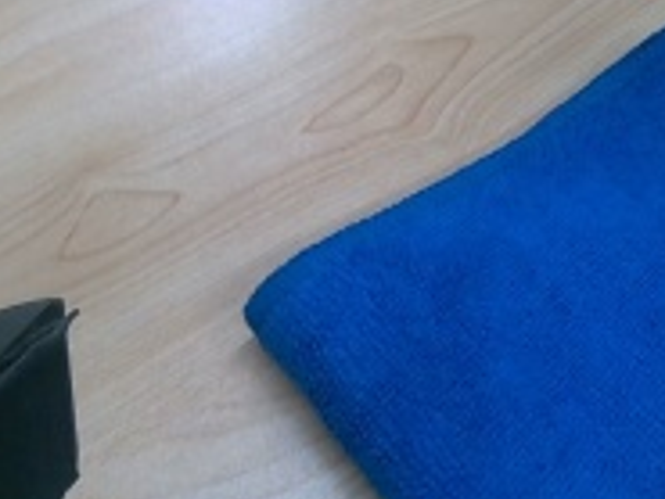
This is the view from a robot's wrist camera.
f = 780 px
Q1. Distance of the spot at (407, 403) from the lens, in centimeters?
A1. 14.8 cm

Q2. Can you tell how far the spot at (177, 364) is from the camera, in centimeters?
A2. 16.1 cm

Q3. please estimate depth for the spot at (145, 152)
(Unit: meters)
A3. 0.193 m

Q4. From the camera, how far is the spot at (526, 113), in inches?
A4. 8.4 in

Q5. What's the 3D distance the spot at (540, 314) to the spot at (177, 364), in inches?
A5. 3.1 in

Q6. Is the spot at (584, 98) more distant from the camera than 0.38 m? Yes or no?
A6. no

